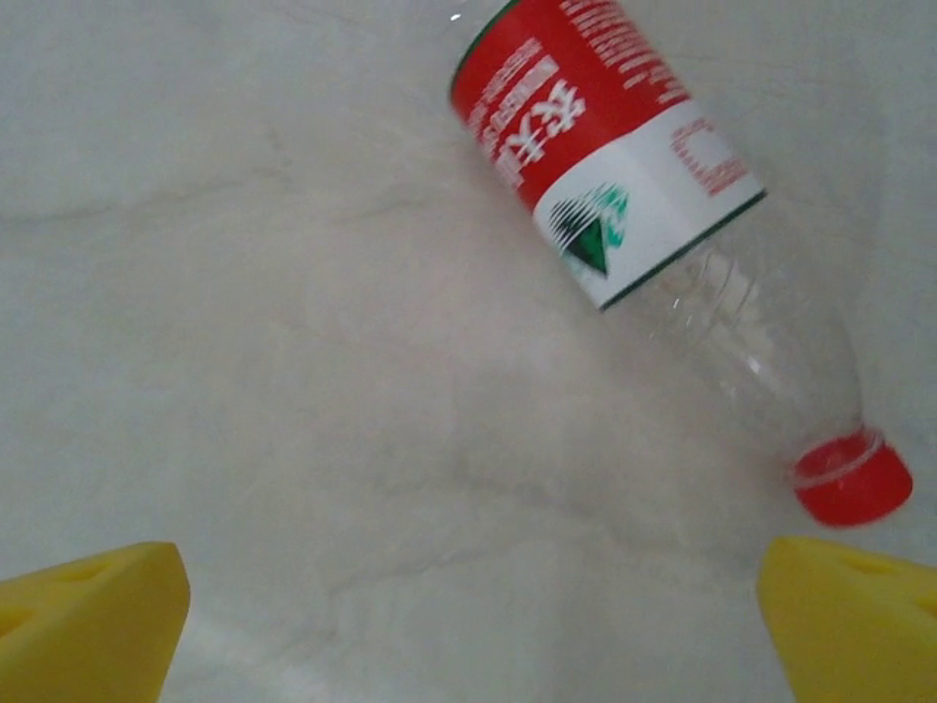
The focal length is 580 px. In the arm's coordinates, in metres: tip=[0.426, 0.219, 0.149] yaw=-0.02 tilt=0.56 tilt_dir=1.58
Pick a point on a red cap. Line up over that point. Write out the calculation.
Red cap: at (854, 479)
Going straight down, the gripper lands at: (477, 478)
Error right in the picture ≈ 0.117 m
Error up in the picture ≈ 0.002 m
Picture right, in the arm's axes = (cos(yaw), sin(yaw)) = (cos(-0.02), sin(-0.02)) = (1.000, -0.020)
Picture up, in the arm's axes = (-sin(yaw), cos(yaw)) = (0.020, 1.000)
Move = error right × picture right + error up × picture up = 0.117 × (1.000, -0.020) + 0.002 × (0.020, 1.000) = (0.117, 0.000) m
Target = tip + move = (0.426, 0.219) + (0.117, 0.000) = (0.543, 0.219) m
Distance to move = √(0.117² + 0.000²) = 0.117 m
Lined up to begin with (within 0.02 m)? 0.117 ≥ 0.02, so no
